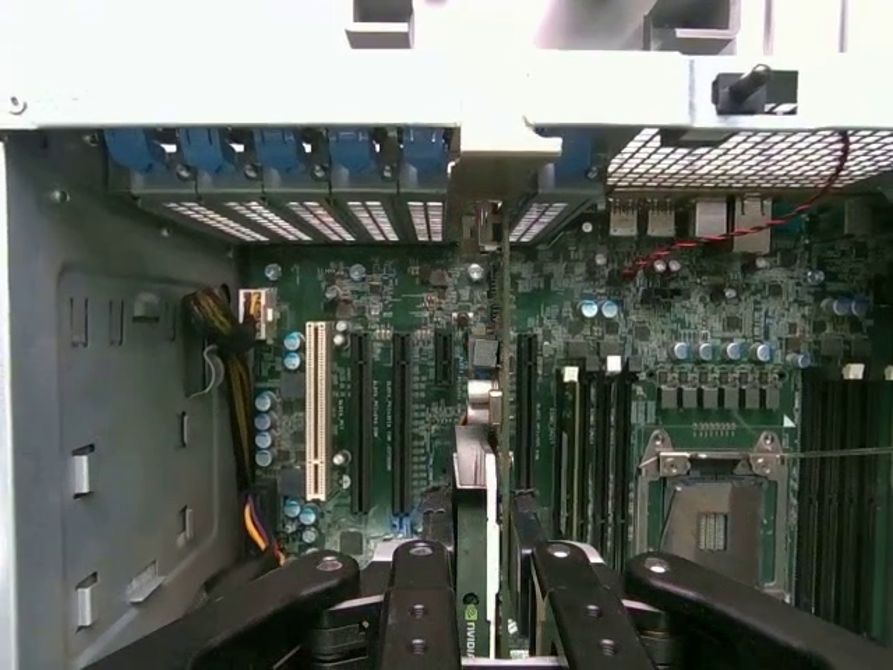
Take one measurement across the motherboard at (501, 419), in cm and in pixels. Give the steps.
Real size ≈ 31.2 cm
Edge pixels: (254, 419), (881, 419)
Apparent size = 881 - 254 = 627 px
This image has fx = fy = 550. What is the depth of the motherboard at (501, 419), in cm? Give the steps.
Distance = focal length * real size / apparent size = 550 * 31.2 / 627 = 27.4 cm
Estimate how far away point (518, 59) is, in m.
0.122
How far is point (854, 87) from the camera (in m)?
0.123
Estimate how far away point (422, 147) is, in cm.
15.2
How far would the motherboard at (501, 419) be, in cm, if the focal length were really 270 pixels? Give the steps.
Distance = focal length * real size / apparent size = 270 * 31.2 / 627 = 13.4 cm
